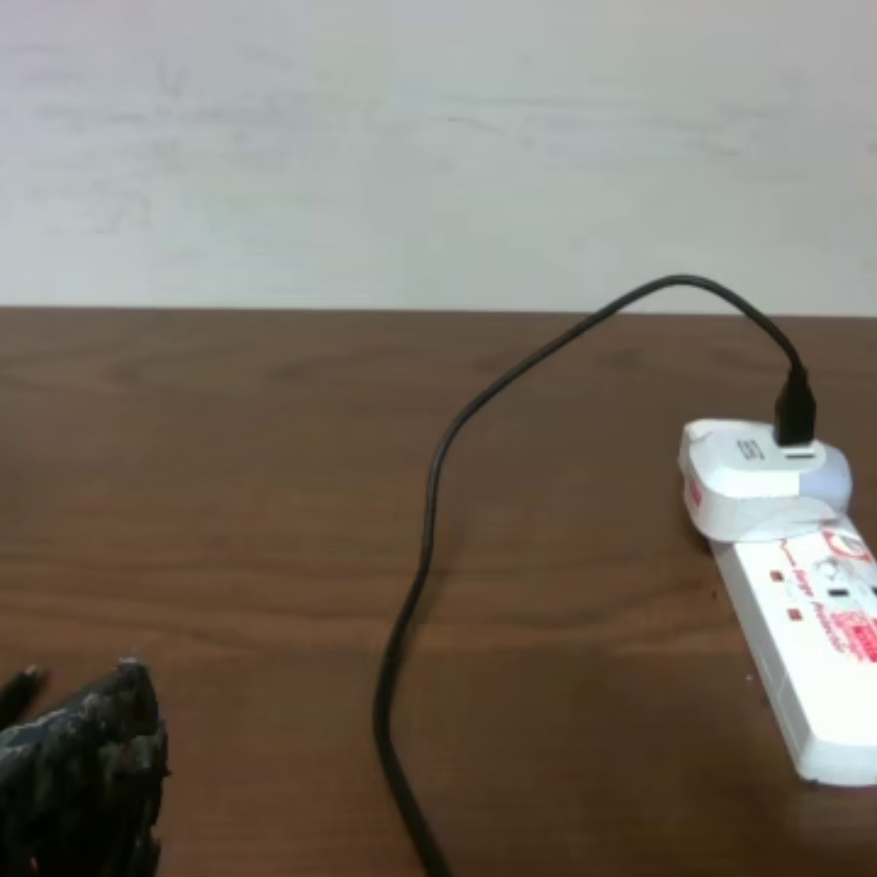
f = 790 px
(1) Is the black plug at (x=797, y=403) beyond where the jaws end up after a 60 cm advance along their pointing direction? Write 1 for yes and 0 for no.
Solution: 0
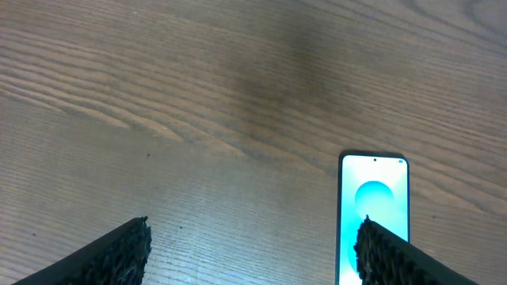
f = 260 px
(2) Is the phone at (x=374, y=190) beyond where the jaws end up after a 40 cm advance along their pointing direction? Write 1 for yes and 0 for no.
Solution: 0
